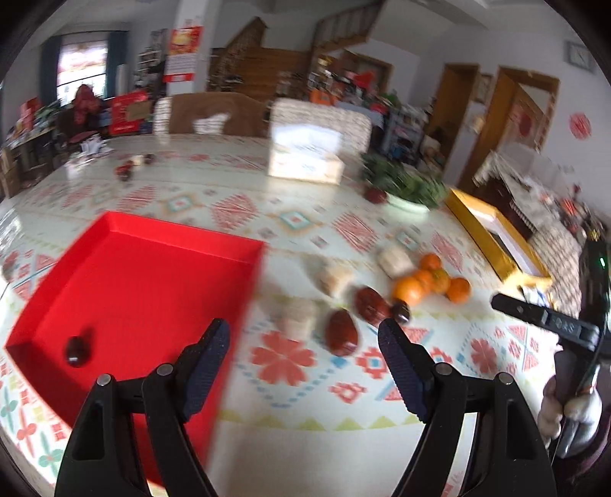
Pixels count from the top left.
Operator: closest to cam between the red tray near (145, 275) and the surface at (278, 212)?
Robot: red tray near (145, 275)
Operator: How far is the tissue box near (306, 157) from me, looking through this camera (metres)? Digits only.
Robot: 0.415
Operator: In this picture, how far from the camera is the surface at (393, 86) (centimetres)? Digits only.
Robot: 355.6
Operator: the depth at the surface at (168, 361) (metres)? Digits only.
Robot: 0.157
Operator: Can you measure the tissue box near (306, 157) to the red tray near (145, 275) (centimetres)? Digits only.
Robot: 34.0
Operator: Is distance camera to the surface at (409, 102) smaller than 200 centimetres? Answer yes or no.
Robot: no
